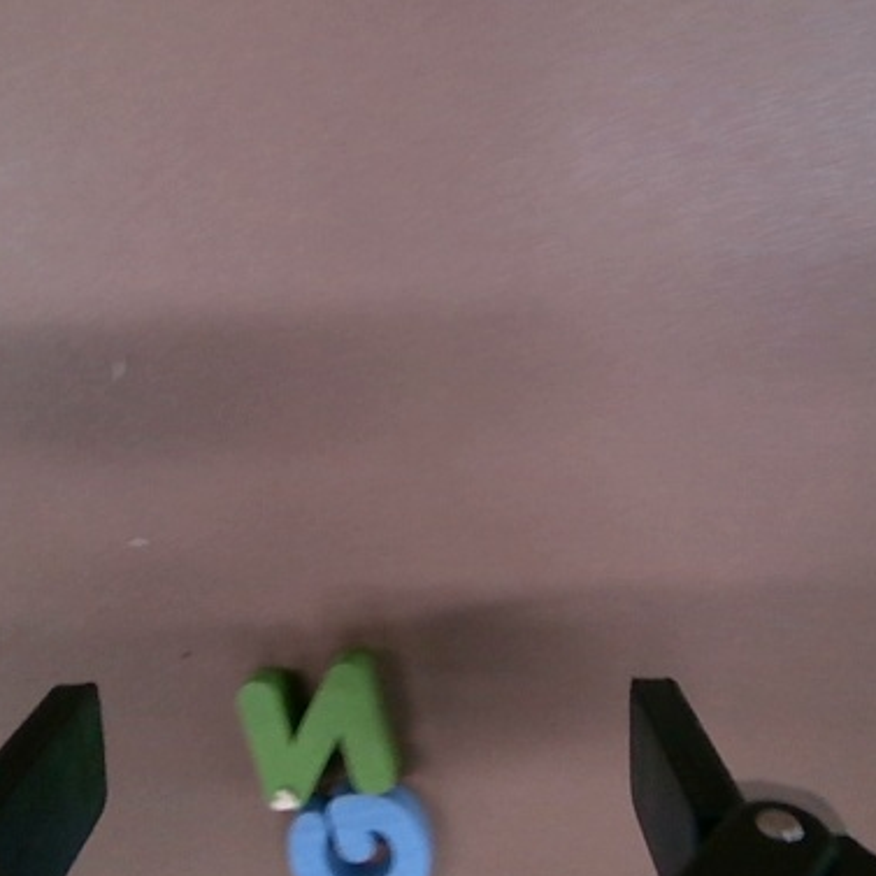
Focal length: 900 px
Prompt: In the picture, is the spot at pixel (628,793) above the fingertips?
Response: No.

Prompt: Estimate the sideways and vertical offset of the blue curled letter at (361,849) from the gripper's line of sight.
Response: Left by 0.1 in, then down by 2.1 in.

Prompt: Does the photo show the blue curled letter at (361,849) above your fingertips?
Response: No.

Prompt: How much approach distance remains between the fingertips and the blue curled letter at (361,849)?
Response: 1.4 in.

